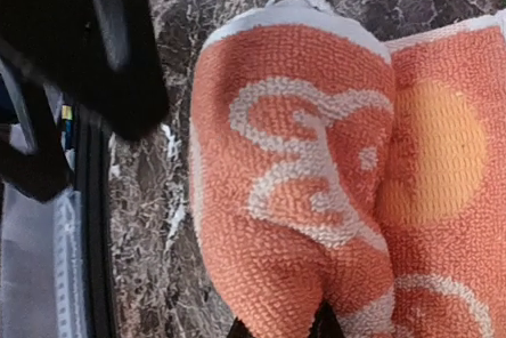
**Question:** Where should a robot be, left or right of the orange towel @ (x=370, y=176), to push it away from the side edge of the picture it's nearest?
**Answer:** Right

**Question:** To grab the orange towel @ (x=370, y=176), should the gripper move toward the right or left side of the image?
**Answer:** Right

